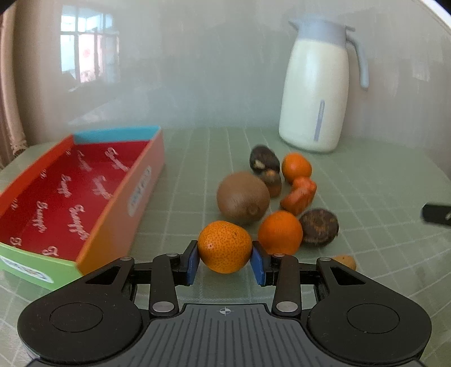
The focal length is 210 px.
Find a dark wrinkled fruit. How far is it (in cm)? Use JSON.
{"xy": [262, 159], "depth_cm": 28.7}
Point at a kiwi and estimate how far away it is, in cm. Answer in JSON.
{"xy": [243, 198], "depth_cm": 19.5}
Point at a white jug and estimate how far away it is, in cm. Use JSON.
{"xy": [317, 79], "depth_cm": 30.8}
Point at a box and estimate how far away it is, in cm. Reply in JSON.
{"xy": [71, 214], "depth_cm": 21.0}
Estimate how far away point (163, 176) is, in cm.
29.4
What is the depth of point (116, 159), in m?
0.315
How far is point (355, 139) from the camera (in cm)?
48.2
